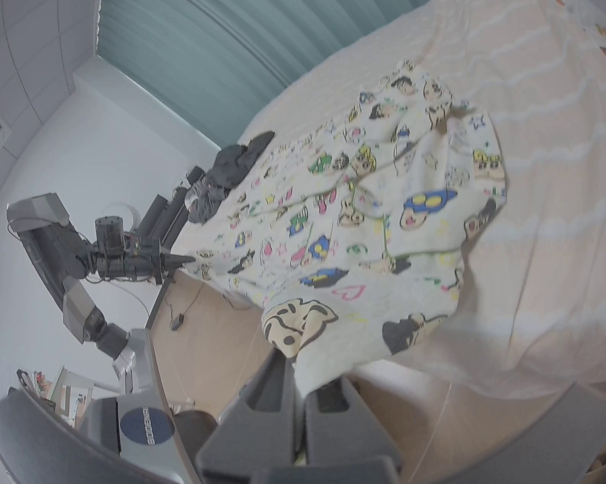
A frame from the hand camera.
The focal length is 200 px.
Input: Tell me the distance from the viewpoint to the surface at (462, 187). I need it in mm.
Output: Around 153 mm
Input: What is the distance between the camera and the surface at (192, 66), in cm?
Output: Around 141.7 cm
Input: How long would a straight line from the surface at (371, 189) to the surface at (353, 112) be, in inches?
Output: Around 8.9 in
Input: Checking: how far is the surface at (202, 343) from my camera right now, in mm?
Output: Around 1169 mm
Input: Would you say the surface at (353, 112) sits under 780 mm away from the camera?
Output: Yes
